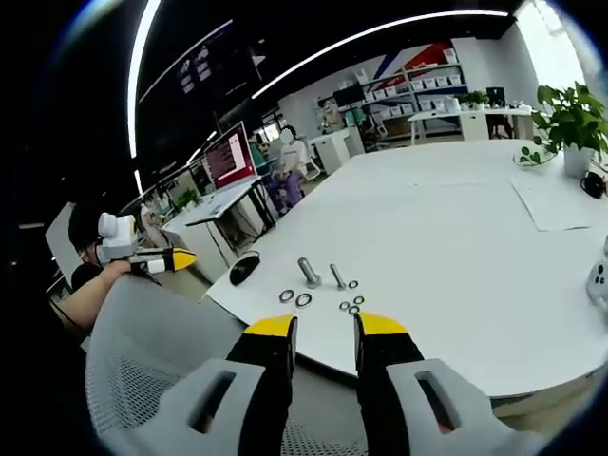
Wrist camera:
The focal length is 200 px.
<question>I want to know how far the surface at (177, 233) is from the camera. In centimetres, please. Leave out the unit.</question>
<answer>187.0</answer>
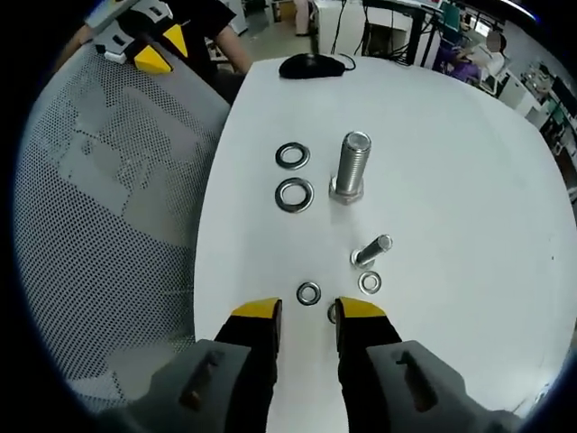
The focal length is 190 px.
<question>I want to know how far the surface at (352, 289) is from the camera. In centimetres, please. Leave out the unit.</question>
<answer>14.0</answer>
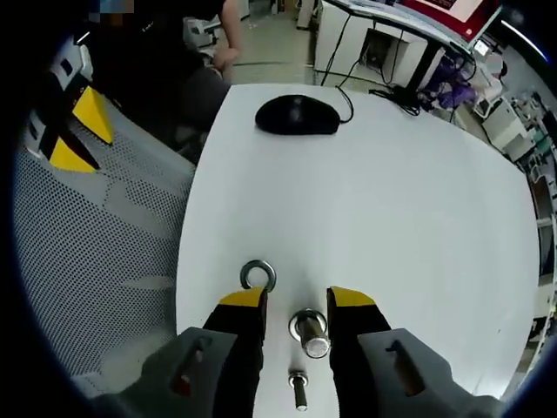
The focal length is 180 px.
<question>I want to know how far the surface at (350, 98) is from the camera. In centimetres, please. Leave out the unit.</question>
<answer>25.6</answer>
